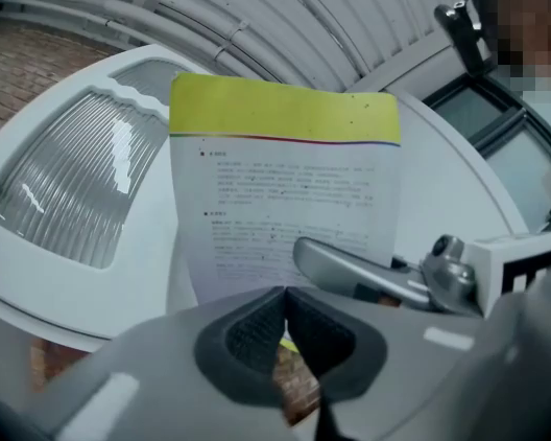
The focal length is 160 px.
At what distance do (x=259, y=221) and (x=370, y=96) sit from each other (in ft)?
0.505

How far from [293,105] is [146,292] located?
8.69 inches

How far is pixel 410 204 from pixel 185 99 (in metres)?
1.090

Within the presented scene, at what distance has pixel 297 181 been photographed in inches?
5.05

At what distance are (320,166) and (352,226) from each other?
57mm

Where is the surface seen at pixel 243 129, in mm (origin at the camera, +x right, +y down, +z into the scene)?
(-26, -73, 113)

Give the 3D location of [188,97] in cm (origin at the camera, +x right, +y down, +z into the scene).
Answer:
(-7.4, -10.0, 10.0)

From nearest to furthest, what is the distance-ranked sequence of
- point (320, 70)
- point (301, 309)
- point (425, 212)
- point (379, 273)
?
point (301, 309) < point (379, 273) < point (425, 212) < point (320, 70)

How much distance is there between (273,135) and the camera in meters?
0.119

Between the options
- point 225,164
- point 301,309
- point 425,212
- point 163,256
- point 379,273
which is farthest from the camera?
point 425,212

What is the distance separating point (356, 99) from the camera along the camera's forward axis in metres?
0.110

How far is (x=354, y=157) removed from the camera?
11.8 cm

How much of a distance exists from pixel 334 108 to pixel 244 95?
0.079 metres

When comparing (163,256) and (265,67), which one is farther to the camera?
(265,67)

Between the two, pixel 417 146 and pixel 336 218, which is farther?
pixel 417 146

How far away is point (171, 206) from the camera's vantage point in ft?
0.570

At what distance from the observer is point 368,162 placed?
0.115 m

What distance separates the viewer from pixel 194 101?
101 mm

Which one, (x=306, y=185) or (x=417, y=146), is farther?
(x=417, y=146)

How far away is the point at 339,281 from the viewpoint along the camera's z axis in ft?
0.364

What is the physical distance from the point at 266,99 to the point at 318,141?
0.057 m

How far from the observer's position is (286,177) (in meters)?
0.128

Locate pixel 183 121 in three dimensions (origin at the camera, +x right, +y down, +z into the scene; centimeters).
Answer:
(-7.8, -8.0, 10.6)
